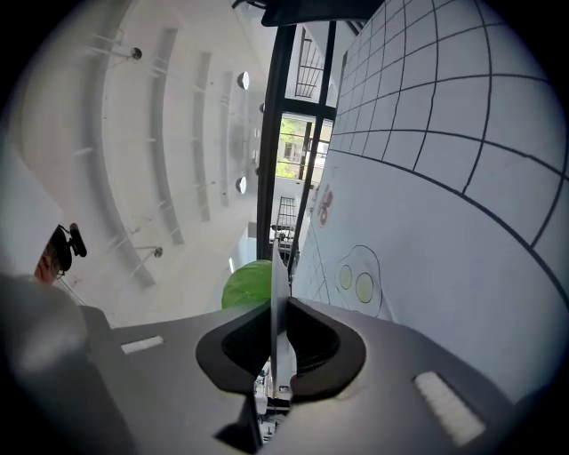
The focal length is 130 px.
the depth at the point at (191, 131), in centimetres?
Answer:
Close to 271.5 centimetres.
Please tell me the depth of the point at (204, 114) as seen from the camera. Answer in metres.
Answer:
Approximately 2.722 metres.
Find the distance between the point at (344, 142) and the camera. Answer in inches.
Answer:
Depth: 12.1 inches.
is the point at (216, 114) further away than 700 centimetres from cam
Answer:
No.
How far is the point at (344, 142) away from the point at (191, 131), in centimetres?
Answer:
It's about 436.9 centimetres.
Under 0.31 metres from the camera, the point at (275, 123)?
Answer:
No.
